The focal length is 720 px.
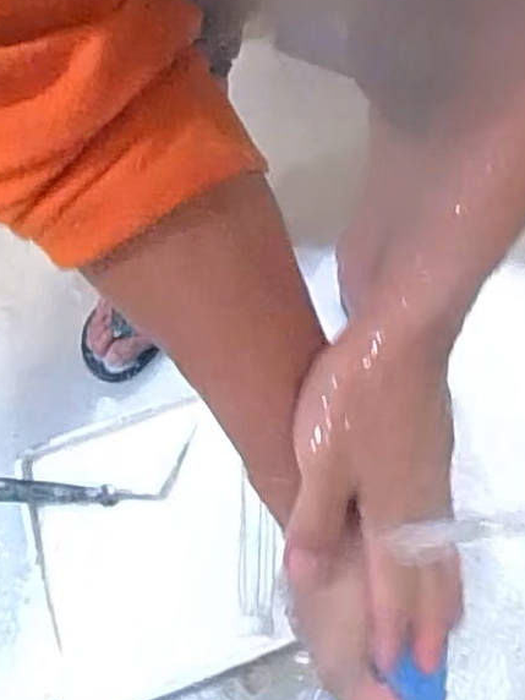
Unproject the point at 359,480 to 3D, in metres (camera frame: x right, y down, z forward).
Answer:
(0.040, 0.052, 0.298)

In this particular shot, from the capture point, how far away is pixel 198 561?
2.626ft

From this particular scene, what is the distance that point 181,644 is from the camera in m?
0.76

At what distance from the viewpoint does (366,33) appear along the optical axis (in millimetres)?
270

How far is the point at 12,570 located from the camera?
2.680ft

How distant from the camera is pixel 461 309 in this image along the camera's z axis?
0.975ft

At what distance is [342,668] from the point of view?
0.34 m

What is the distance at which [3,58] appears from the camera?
232 mm

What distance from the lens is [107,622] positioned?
767 millimetres

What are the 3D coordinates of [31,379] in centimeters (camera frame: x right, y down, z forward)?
(-28.7, 3.4, 92.3)

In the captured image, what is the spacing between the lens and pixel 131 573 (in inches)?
31.10

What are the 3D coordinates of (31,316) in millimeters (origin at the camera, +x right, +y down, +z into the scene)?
(-296, -46, 946)
